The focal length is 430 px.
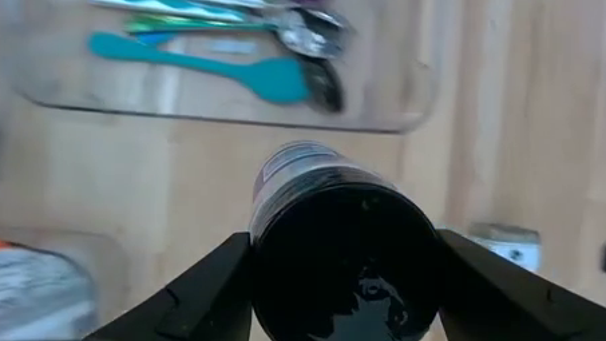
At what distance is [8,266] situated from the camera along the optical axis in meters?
0.242

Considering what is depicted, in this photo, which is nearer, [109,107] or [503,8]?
[109,107]

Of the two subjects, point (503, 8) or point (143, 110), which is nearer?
point (143, 110)

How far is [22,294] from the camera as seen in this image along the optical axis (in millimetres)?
244

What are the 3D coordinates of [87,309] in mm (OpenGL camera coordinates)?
(-141, -91, -281)

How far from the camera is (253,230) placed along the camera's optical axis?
10.6 cm

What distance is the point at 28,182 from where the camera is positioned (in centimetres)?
33.6

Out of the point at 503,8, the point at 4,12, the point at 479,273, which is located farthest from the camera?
the point at 503,8

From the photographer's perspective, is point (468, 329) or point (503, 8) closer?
point (468, 329)

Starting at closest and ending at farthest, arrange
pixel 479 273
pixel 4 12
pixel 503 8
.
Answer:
pixel 479 273
pixel 4 12
pixel 503 8

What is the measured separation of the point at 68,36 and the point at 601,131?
1.551 ft

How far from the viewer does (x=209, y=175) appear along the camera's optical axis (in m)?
0.355

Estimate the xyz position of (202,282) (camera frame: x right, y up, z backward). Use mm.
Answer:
(-18, -20, -76)

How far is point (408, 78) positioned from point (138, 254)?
27.1 centimetres

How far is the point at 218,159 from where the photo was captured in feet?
1.167

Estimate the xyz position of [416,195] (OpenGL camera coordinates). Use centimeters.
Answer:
(9.9, -2.2, -38.1)

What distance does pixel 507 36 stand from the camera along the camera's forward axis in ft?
1.270

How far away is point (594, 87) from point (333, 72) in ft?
0.818

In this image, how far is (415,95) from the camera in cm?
37.7

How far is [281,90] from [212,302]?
0.990ft

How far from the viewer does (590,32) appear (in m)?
0.399

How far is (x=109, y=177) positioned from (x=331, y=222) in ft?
0.985
